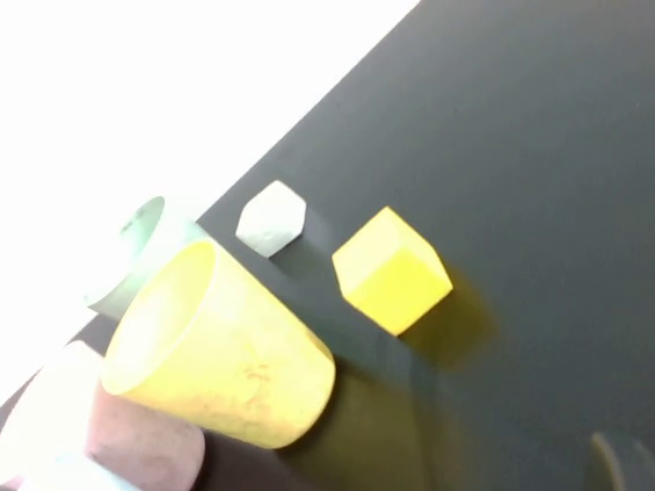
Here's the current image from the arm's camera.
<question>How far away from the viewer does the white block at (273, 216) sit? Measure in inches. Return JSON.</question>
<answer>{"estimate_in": 17.9}</answer>
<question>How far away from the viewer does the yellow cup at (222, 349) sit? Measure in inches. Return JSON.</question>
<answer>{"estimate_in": 11.3}</answer>
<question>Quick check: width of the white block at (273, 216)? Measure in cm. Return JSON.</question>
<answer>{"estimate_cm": 4.8}</answer>
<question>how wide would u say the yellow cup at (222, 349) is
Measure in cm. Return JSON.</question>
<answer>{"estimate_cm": 6.6}</answer>
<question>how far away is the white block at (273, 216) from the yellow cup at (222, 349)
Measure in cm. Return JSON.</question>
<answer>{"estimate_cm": 18.3}</answer>
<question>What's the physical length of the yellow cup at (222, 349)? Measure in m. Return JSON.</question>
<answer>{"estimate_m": 0.103}</answer>
